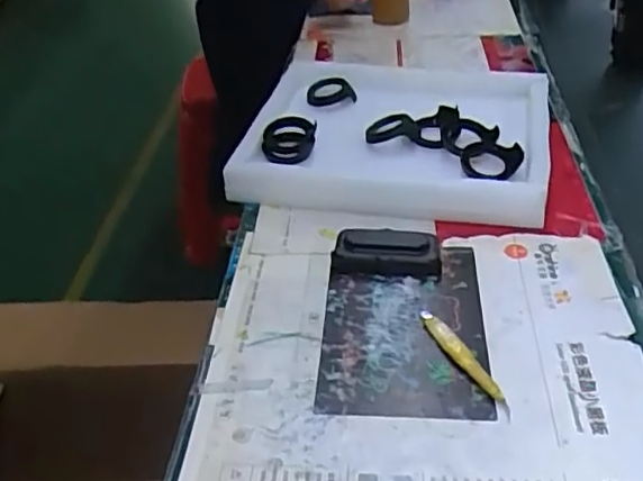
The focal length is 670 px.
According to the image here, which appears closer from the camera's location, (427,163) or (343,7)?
(427,163)

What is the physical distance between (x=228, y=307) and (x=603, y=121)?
67.4 cm

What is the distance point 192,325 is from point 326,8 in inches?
25.82

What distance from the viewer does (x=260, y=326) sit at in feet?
2.033

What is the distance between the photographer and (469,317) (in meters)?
0.624

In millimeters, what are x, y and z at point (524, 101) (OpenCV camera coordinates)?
(277, -190, 919)

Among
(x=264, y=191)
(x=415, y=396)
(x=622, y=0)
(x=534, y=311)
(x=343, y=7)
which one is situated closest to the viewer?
(x=415, y=396)

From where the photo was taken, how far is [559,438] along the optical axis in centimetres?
51.2

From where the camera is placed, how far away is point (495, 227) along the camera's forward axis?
0.713 metres

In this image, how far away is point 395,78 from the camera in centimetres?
97.1

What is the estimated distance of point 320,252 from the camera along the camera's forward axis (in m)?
0.702

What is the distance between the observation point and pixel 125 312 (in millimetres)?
1273

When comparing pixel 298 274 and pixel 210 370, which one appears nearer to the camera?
pixel 210 370

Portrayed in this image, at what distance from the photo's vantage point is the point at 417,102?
86.6 centimetres

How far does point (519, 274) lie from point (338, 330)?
191mm

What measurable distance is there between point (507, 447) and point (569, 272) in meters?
0.219

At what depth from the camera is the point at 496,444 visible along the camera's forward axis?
1.684 ft

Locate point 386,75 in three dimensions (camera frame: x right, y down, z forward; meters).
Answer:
(0.095, -0.242, 0.987)

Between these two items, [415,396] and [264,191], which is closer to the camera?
[415,396]

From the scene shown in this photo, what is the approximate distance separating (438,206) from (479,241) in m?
0.057

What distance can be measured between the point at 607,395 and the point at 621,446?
0.049 metres

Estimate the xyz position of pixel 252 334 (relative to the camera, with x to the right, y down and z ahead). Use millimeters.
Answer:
(-63, 86, 615)

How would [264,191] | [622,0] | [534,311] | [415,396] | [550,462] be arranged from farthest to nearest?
[622,0] > [264,191] > [534,311] > [415,396] > [550,462]
